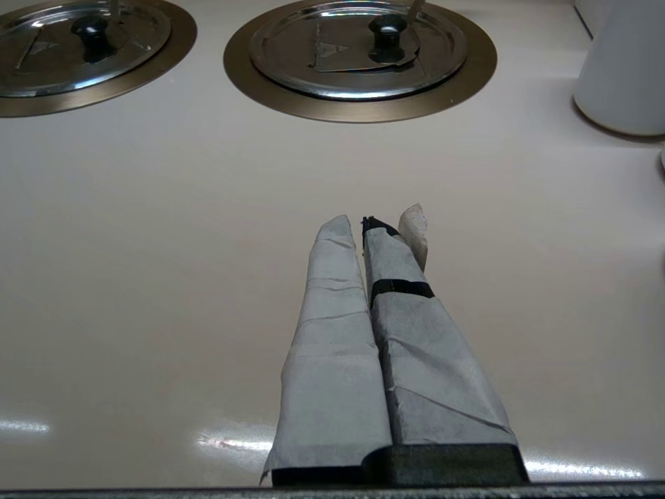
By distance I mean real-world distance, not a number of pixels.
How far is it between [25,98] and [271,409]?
0.41 m

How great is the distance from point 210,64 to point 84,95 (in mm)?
129

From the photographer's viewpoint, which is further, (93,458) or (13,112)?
(13,112)

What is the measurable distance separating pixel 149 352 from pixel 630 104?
40.6cm

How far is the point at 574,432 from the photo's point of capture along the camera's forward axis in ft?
0.76

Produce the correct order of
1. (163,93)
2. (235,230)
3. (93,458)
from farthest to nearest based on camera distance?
(163,93)
(235,230)
(93,458)

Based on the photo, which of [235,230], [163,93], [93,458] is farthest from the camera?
[163,93]

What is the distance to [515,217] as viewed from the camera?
0.32 meters

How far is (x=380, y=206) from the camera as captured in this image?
329 mm

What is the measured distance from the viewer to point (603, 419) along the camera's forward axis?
9.21 inches

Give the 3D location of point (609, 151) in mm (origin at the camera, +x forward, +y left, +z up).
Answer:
(370, -229, 81)

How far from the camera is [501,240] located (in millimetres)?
308

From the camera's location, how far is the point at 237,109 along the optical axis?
415 mm

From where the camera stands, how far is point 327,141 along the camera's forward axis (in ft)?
1.25

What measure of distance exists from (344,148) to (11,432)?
292 mm

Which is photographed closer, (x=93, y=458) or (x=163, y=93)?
(x=93, y=458)

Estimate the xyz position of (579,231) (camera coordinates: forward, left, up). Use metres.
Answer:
(0.315, -0.174, 0.013)

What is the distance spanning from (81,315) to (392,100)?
314 mm

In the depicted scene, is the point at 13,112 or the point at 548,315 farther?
the point at 13,112

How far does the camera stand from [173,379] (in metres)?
0.25

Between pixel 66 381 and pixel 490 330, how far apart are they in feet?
0.82

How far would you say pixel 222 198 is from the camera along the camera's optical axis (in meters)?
0.33

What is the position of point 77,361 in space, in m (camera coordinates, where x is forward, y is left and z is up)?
(0.258, 0.150, -0.066)
